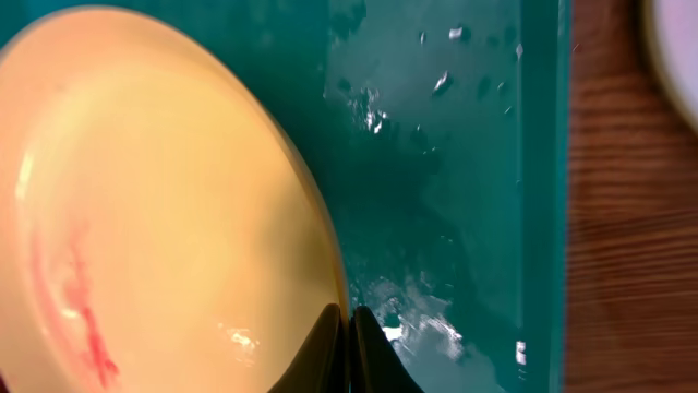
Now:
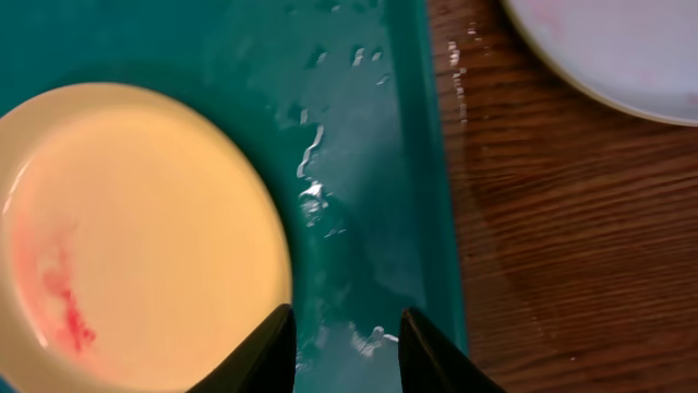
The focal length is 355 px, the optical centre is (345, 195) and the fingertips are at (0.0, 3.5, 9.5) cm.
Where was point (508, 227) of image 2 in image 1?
[612, 261]
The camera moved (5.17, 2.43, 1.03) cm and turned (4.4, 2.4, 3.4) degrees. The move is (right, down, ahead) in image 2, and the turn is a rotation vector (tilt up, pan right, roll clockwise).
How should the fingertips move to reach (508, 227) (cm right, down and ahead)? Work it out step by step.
Same point in image 1: (612, 261)
Lens distortion: small
With the camera's turn undone = (612, 261) rotated by (-4.4, -2.4, -3.4) degrees = (597, 272)
Parallax in x = 597 − 508 = 89 px
Pixels from centre = 597 − 345 = 252 px
Depth = (focal length × move right − pixels from centre × move ahead) / parallax = (355 × 5.17 − 252 × 1.03) / 89 = (1835.35 − 259.56) / 89 = 1575.79 / 89 = 17.7 cm
Right of the camera = (x − centre x) × depth / focal length = (508 − 345) × 17.7 / 355 = 8.1 cm
Down from the camera = (y − centre y) × depth / focal length = (227 − 195) × 17.7 / 355 = 1.6 cm
Offset = (right, down, depth) − fingertips = (8.1, 1.6, 17.7) − (0.0, 3.5, 9.5) = (8.1, -1.9, 8.2) cm
Between the fingers? no
